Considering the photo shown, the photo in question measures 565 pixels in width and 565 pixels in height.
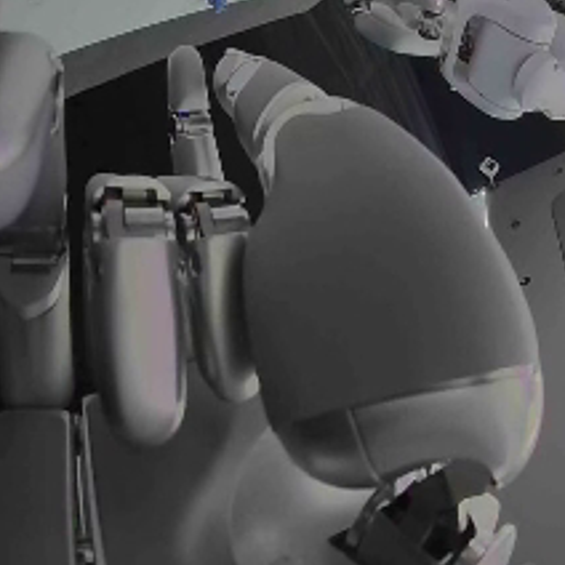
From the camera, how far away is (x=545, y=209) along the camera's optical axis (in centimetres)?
231.2

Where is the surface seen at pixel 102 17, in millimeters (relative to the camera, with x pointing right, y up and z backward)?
(-134, 147, -207)

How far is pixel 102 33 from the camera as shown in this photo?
23.4cm

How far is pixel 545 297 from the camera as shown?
6.622ft

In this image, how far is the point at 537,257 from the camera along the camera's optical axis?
7.229 feet

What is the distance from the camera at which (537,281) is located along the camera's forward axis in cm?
212.1

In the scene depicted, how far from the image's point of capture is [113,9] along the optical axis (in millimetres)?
207

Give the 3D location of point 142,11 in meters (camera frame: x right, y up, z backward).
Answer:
(-0.119, 0.174, -0.245)

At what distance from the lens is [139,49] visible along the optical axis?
0.340m

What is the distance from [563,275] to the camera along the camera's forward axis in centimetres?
196.0

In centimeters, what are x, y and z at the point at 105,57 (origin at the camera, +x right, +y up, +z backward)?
(-18.1, 17.2, -30.0)

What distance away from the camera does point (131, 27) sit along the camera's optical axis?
0.261m
